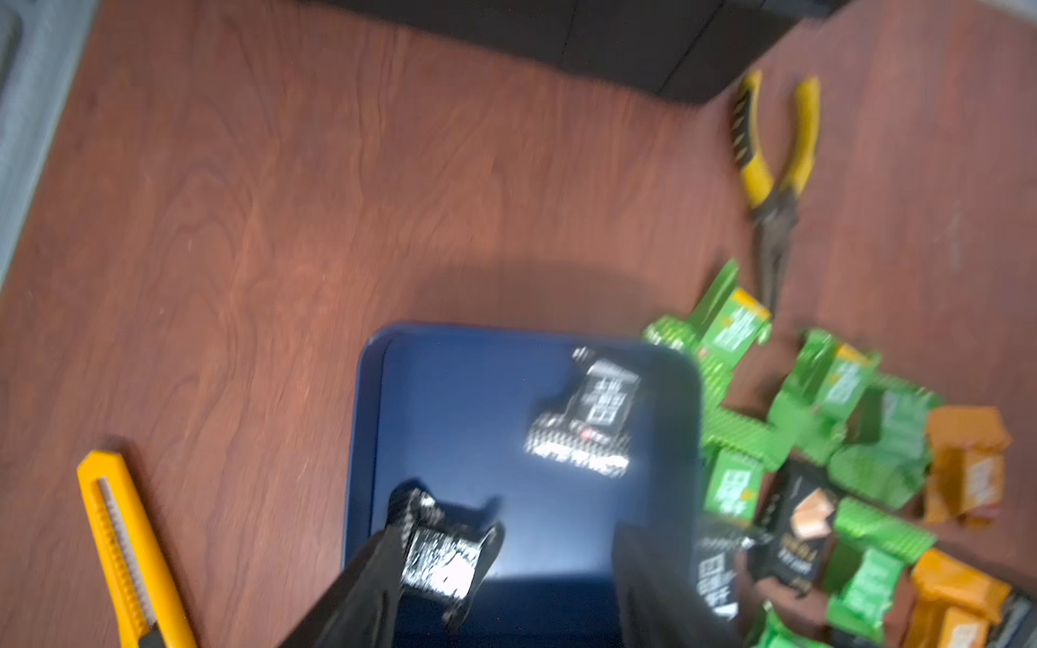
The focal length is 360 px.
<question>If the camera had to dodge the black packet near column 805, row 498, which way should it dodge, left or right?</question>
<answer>left</answer>
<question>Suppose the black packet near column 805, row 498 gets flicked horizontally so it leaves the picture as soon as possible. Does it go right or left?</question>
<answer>right</answer>
